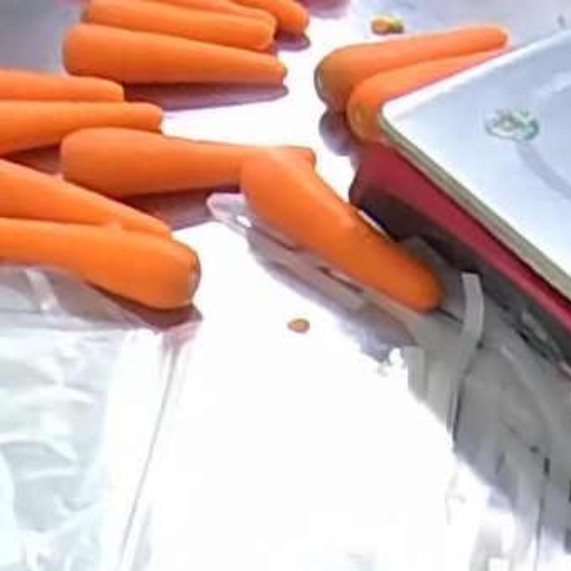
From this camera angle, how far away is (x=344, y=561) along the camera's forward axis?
518 millimetres

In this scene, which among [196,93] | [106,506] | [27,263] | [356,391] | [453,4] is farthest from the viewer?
[453,4]

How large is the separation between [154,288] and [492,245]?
0.674 feet

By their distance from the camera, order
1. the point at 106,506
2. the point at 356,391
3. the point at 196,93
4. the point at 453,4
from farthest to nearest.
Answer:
1. the point at 453,4
2. the point at 196,93
3. the point at 356,391
4. the point at 106,506

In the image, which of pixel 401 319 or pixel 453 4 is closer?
pixel 401 319

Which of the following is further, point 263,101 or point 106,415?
point 263,101

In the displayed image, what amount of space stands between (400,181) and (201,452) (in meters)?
0.192

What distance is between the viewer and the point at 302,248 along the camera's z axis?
0.689 meters

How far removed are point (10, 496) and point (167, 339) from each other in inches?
5.27

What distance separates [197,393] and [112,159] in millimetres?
202

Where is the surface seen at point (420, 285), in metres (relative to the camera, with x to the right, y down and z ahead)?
(0.081, 0.000, 0.644)

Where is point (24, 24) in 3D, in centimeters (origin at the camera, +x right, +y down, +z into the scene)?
(-28.2, -28.0, 116.4)

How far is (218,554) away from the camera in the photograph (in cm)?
52.6

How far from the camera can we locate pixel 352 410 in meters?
0.595

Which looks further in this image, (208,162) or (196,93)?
(196,93)

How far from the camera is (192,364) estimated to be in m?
0.620

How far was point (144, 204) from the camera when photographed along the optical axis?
728mm

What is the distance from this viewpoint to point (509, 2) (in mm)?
910

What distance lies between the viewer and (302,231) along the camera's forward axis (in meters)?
0.689

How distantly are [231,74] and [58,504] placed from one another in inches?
16.01

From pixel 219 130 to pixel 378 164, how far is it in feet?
0.747

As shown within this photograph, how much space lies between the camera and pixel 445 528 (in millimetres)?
535

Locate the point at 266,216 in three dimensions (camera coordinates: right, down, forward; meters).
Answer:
(-0.012, -0.045, 0.711)
